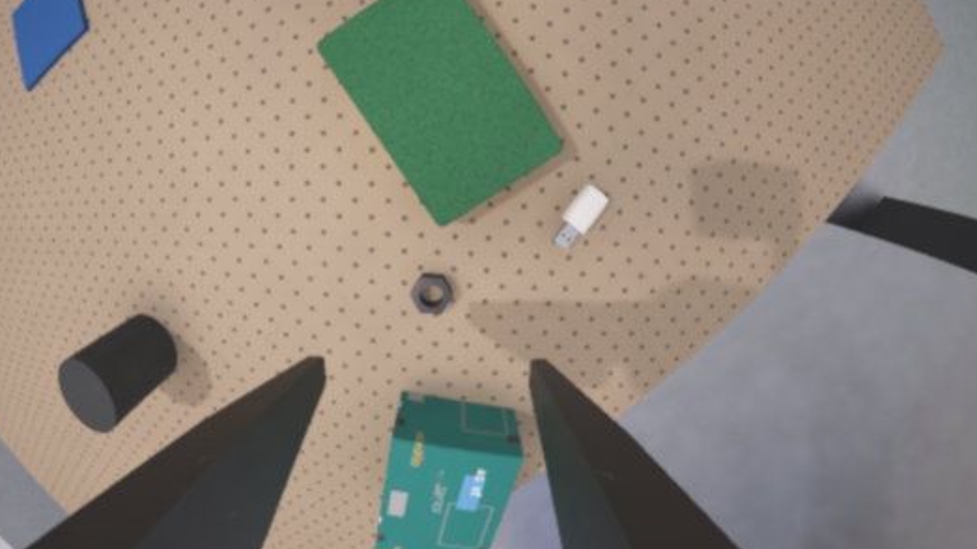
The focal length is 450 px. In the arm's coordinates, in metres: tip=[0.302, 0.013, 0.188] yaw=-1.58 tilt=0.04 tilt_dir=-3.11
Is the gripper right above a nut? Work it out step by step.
Nut: at (426, 303)
Spot straight below the gripper: (437, 284)
Offset right in the image ≈ -0.006 m
Offset up in the image ≈ -0.012 m
Image right, in the arm's axes = (cos(yaw), sin(yaw)) = (cos(-1.58), sin(-1.58)) = (-0.009, -1.000)
Image up, in the arm's axes = (-sin(yaw), cos(yaw)) = (1.000, -0.009)
Move = offset right × image right + offset up × image up = -0.006 × (-0.009, -1.000) + (-0.012) × (1.000, -0.009) = (-0.012, 0.006) m
Target = tip + move = (0.302, 0.013) + (-0.012, 0.006) = (0.290, 0.019) m
Distance to move = √((-0.012)² + 0.006²) = 0.013 m
Lined up (within 0.02 m)? 0.013 < 0.02, so yes
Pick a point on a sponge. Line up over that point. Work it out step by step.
Sponge: at (439, 96)
Spot straight below the gripper: (437, 284)
Offset right in the image ≈ 0.002 m
Offset up in the image ≈ 0.092 m
Image right, in the arm's axes = (cos(yaw), sin(yaw)) = (cos(-1.58), sin(-1.58)) = (-0.009, -1.000)
Image up, in the arm's axes = (-sin(yaw), cos(yaw)) = (1.000, -0.009)
Move = offset right × image right + offset up × image up = 0.002 × (-0.009, -1.000) + 0.092 × (1.000, -0.009) = (0.092, -0.003) m
Target = tip + move = (0.302, 0.013) + (0.092, -0.003) = (0.394, 0.010) m
Distance to move = √(0.092² + (-0.003)²) = 0.092 m
Lined up before the move (within 0.02 m)? 0.092 ≥ 0.02, so no
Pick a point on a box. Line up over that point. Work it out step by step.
Box: at (447, 478)
Spot straight below the gripper: (437, 284)
Offset right in the image ≈ 0.005 m
Offset up in the image ≈ -0.095 m
Image right, in the arm's axes = (cos(yaw), sin(yaw)) = (cos(-1.58), sin(-1.58)) = (-0.009, -1.000)
Image up, in the arm's axes = (-sin(yaw), cos(yaw)) = (1.000, -0.009)
Move = offset right × image right + offset up × image up = 0.005 × (-0.009, -1.000) + (-0.095) × (1.000, -0.009) = (-0.095, -0.004) m
Target = tip + move = (0.302, 0.013) + (-0.095, -0.004) = (0.207, 0.009) m
Distance to move = √((-0.095)² + (-0.004)²) = 0.095 m
Lined up before the move (within 0.02 m)? 0.095 ≥ 0.02, so no
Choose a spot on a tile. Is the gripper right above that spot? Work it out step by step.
Tile: at (49, 21)
Spot straight below the gripper: (437, 284)
Offset right in the image ≈ -0.269 m
Offset up in the image ≈ 0.181 m
Image right, in the arm's axes = (cos(yaw), sin(yaw)) = (cos(-1.58), sin(-1.58)) = (-0.009, -1.000)
Image up, in the arm's axes = (-sin(yaw), cos(yaw)) = (1.000, -0.009)
Move = offset right × image right + offset up × image up = -0.269 × (-0.009, -1.000) + 0.181 × (1.000, -0.009) = (0.183, 0.267) m
Target = tip + move = (0.302, 0.013) + (0.183, 0.267) = (0.485, 0.280) m
Distance to move = √(0.183² + 0.267²) = 0.324 m
Lined up (within 0.02 m)? 0.324 ≥ 0.02, so no
